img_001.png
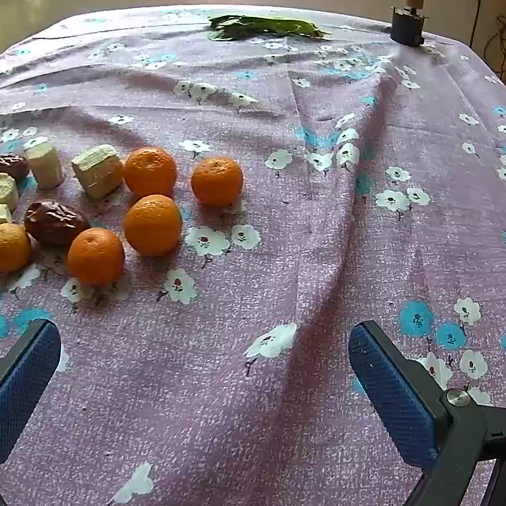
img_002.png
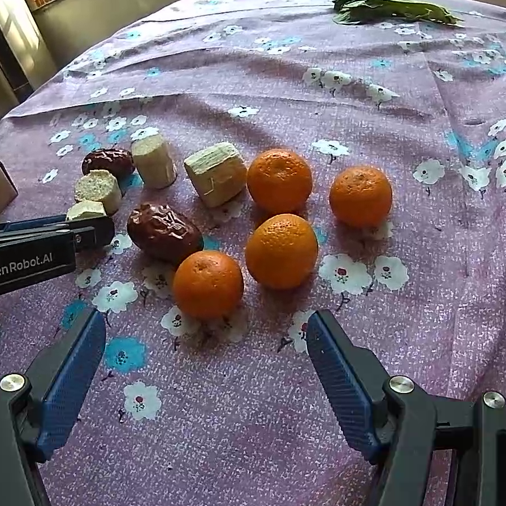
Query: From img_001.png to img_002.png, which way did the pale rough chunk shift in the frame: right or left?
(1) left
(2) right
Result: 2
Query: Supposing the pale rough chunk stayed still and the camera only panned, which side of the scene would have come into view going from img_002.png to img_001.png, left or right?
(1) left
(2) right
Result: 2
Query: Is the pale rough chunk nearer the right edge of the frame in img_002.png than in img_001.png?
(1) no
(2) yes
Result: 2
